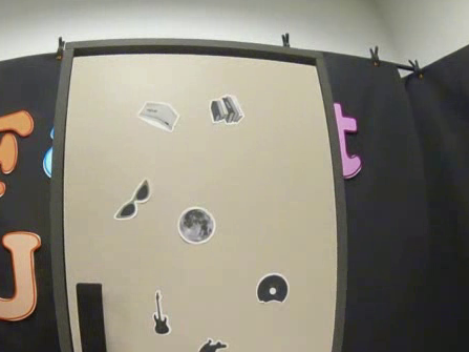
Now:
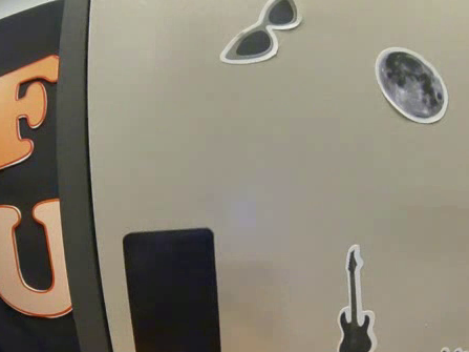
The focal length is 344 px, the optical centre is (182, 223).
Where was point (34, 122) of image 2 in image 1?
[6, 168]
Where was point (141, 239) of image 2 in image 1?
[80, 286]
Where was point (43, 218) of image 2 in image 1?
[11, 245]
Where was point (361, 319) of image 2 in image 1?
[162, 318]
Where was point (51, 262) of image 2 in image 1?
[15, 278]
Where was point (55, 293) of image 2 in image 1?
[16, 302]
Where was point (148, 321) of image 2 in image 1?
[82, 310]
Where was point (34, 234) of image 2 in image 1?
[2, 257]
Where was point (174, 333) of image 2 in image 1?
[89, 314]
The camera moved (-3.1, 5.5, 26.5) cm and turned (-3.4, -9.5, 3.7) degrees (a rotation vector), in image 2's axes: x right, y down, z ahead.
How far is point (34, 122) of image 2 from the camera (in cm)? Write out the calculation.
Same point in image 1: (6, 168)
Lens distortion: too large to triangulate
Depth ≈ 75.4 cm
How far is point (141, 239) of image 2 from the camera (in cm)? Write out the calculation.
Same point in image 1: (80, 286)
Lens distortion: too large to triangulate
Depth ≈ 10.8 cm
